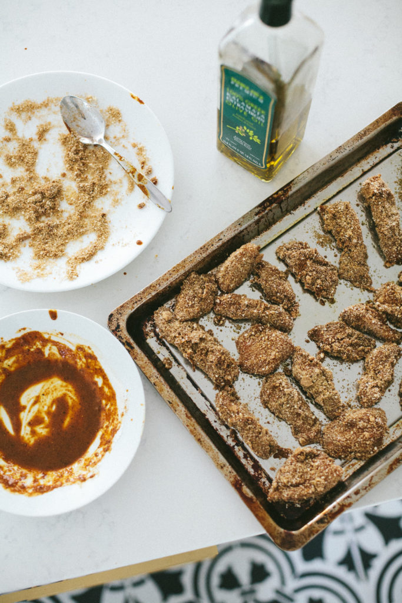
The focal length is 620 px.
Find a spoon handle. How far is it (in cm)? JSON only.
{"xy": [139, 179], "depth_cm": 72.1}
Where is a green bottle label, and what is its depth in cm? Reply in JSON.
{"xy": [245, 117], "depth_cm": 66.2}
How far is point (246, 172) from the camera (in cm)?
75.9
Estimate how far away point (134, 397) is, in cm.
68.3
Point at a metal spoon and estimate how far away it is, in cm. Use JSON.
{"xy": [95, 135], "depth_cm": 73.5}
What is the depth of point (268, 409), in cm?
70.5
